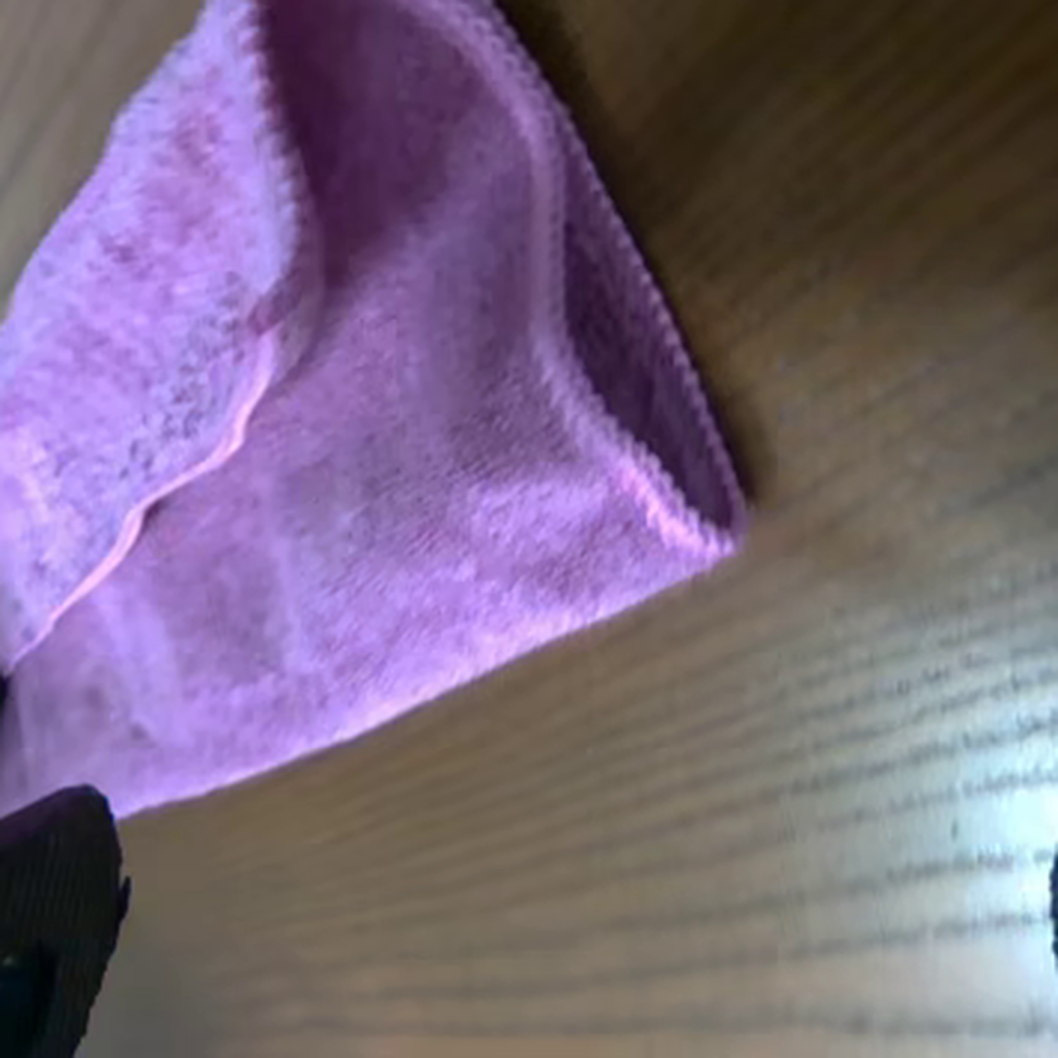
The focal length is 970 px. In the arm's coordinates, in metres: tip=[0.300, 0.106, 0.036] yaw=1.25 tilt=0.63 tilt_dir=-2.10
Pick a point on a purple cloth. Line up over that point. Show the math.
Purple cloth: at (320, 457)
Where the gripper would land: (794, 678)
Error right in the image ~ -0.085 m
Error up in the image ~ 0.021 m
Image right, in the arm's axes = (cos(yaw), sin(yaw)) = (cos(1.25), sin(1.25)) = (0.315, 0.949)
Image up, in the arm's axes = (-sin(yaw), cos(yaw)) = (-0.949, 0.315)
Move = error right * image right + error up * image up = -0.085 * (0.315, 0.949) + 0.021 * (-0.949, 0.315) = (-0.047, -0.074) m
Target = tip + move = (0.300, 0.106) + (-0.047, -0.074) = (0.253, 0.032) m
Distance to move = sqrt((-0.047)**2 + (-0.074)**2) = 0.088 m
Lined up before moving (within 0.02 m)? 0.088 >= 0.02, so no
